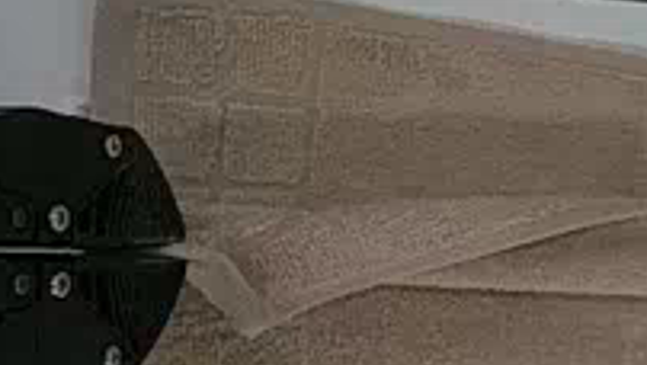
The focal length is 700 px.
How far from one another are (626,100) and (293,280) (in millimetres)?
170

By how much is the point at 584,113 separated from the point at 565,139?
14 mm

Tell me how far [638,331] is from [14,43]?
288 mm

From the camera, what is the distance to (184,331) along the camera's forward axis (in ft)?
0.874

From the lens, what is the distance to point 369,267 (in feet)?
0.873

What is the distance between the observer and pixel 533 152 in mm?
302

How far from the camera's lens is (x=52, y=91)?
0.255 meters

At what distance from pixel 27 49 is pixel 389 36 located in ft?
0.418

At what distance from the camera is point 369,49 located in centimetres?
27.7

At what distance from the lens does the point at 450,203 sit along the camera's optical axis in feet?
0.914

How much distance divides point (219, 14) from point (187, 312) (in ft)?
0.361

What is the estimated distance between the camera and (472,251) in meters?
0.274

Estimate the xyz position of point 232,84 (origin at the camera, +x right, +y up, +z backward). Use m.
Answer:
(-0.032, 0.035, -0.266)

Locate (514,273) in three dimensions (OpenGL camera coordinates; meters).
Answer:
(0.081, -0.039, -0.285)

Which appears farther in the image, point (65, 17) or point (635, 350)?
point (635, 350)

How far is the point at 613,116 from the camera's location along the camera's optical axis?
30.6cm

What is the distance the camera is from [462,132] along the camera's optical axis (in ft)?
0.962

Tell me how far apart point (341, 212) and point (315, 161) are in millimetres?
22

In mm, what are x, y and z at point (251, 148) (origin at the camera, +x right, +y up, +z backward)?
(-26, 12, -269)
